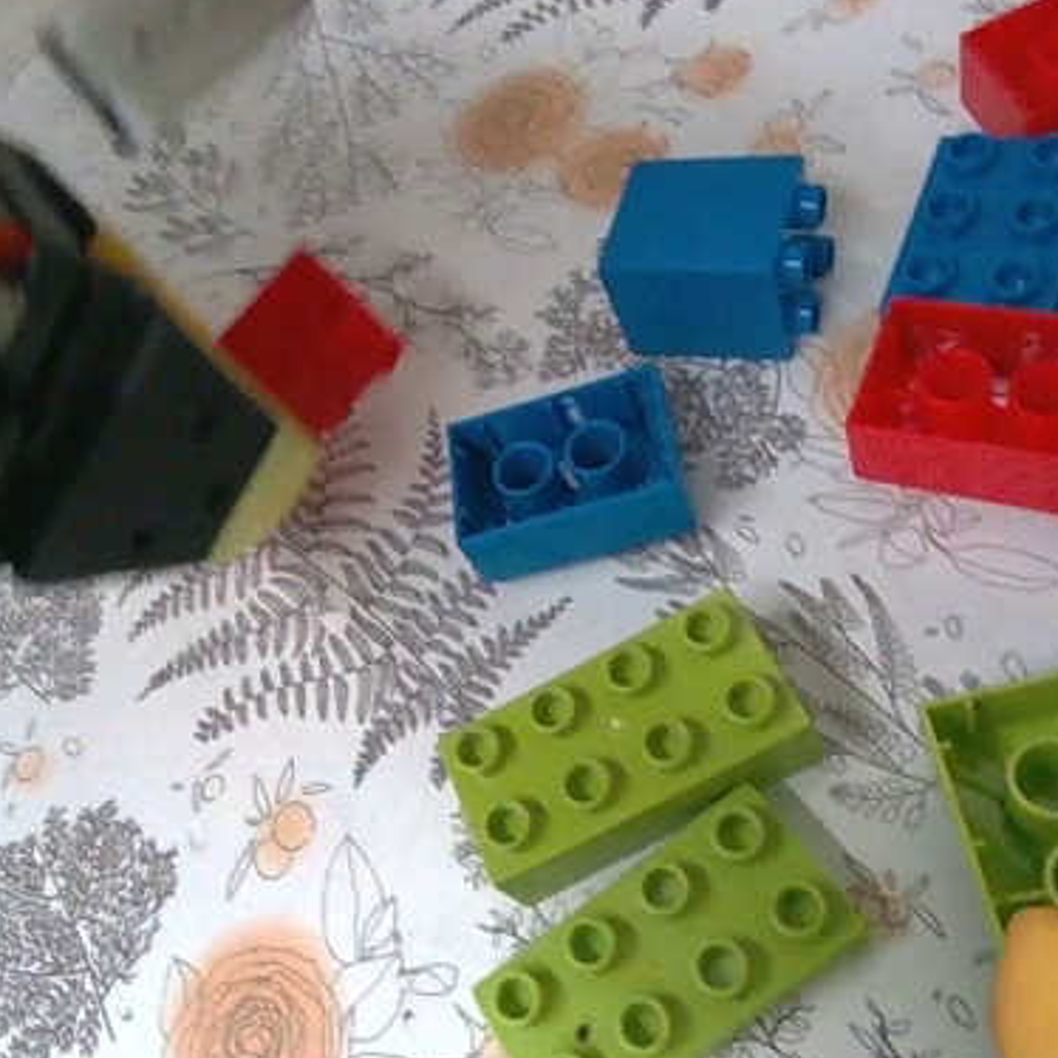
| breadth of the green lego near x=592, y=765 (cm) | 3.4 |
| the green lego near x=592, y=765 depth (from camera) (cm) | 19.6 |
